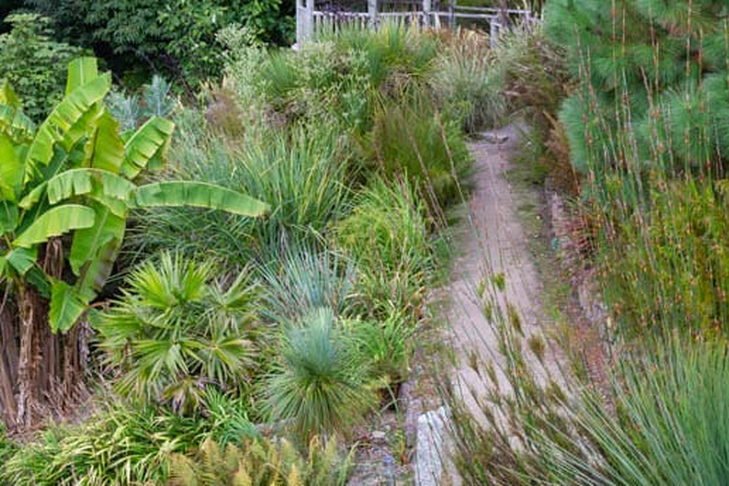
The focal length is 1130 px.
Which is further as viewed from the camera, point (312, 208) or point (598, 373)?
point (312, 208)

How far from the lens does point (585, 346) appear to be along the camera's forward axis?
139 inches

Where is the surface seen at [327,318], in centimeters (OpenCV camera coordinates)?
(-18, 35, 534)

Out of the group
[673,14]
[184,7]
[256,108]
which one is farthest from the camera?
[184,7]

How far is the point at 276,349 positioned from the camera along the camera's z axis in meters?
5.73

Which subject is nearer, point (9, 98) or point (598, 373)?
point (598, 373)

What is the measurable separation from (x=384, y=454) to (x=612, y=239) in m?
1.65

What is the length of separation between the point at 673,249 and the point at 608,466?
3.18ft

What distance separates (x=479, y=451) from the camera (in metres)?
3.28

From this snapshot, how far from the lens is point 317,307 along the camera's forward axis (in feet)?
20.2

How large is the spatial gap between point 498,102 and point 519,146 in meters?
1.11

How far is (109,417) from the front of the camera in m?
5.86

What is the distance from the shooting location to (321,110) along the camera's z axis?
8629 mm

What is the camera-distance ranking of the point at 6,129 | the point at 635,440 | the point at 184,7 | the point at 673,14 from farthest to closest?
the point at 184,7
the point at 6,129
the point at 673,14
the point at 635,440

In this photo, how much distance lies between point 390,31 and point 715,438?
798cm

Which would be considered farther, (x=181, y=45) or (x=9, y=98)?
(x=181, y=45)

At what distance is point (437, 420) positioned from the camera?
14.4 ft

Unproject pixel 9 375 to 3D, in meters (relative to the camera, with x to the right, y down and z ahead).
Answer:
(-2.26, 0.84, 7.26)

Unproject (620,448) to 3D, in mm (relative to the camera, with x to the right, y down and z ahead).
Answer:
(673, 538, 2981)

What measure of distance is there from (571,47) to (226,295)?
7.54 ft

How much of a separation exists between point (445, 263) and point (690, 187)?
2974 mm

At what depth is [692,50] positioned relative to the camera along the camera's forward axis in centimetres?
579

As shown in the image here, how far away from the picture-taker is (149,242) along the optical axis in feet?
24.8
